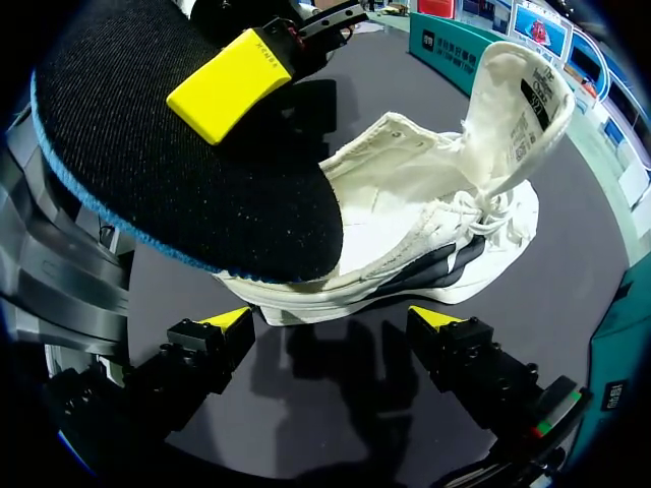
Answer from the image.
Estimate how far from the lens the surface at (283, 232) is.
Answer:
Estimated at 6.7 centimetres.
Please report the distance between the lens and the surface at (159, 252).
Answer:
Maybe 21.8 centimetres.
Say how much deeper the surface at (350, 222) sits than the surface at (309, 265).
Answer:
My estimate is 9.2 centimetres.
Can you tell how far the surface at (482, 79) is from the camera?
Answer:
7.3 centimetres from the camera.
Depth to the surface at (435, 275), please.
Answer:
It's roughly 11.4 centimetres from the lens.
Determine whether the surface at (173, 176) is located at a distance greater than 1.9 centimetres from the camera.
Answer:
Yes.
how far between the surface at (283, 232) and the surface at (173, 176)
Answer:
About 3.8 centimetres apart.
